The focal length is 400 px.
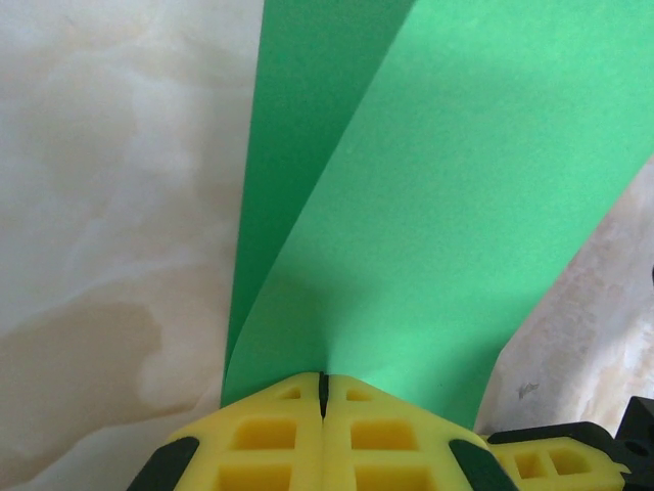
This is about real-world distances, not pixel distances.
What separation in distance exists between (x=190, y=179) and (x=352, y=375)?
2.36 inches

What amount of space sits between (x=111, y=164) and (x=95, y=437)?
4.7 cm

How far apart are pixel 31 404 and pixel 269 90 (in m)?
0.06

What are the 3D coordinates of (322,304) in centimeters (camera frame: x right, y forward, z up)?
(0.0, 8.6, -1.2)

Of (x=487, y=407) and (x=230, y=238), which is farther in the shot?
(x=487, y=407)

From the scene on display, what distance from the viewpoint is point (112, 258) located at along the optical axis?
0.208ft

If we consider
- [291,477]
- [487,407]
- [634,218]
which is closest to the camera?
[291,477]

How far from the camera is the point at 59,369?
63 millimetres

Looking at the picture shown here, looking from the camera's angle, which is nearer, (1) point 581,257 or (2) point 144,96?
(2) point 144,96

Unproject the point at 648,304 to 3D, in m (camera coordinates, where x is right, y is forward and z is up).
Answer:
(0.181, 0.219, -0.030)

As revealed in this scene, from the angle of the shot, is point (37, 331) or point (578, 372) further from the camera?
point (578, 372)

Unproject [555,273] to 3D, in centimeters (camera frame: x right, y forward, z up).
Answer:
(8.2, 13.9, -0.9)

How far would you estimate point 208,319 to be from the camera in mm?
75

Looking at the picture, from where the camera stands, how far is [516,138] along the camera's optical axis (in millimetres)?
99

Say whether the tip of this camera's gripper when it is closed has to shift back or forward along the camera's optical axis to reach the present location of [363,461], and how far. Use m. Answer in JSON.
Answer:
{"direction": "back", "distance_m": 0.035}

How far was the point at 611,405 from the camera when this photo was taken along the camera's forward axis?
22.6cm

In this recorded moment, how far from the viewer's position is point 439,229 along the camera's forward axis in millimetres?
97

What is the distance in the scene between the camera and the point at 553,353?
0.542ft

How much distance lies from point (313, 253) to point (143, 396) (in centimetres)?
4.1

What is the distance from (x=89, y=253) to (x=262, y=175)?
31 millimetres

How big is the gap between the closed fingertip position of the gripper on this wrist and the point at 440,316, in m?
0.04

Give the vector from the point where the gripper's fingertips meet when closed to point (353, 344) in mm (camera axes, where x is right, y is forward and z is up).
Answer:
(7, 0, 12)

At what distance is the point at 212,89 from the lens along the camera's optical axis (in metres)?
0.07

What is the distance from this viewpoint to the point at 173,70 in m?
0.06

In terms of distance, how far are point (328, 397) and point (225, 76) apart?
6.1 centimetres

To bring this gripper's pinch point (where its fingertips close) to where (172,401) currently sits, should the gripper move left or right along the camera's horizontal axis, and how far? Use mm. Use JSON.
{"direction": "left", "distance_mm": 29}

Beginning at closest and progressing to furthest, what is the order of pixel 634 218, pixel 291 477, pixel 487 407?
pixel 291 477 < pixel 487 407 < pixel 634 218
